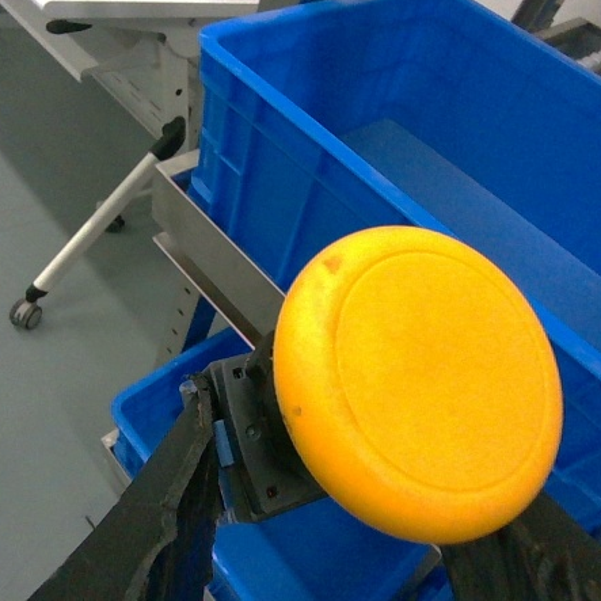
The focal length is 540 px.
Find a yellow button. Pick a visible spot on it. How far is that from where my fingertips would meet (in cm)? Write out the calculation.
Where the fingertips would meet: at (318, 408), depth ≈ 10.1 cm
Yellow button: at (417, 377), depth ≈ 6.1 cm
Forward = object depth - fingertip depth = 6.1 - 10.1 = -4.0 cm
Right of the fingertips ≈ 0.8 cm
Down from the fingertips ≈ -1.2 cm
Total distance = √(forward² + right² + down²) = √((-4.0)² + 0.8² + (-1.2)²) = 4.3 cm
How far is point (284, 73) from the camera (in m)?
0.481
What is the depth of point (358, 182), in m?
0.330
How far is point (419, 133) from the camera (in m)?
0.650
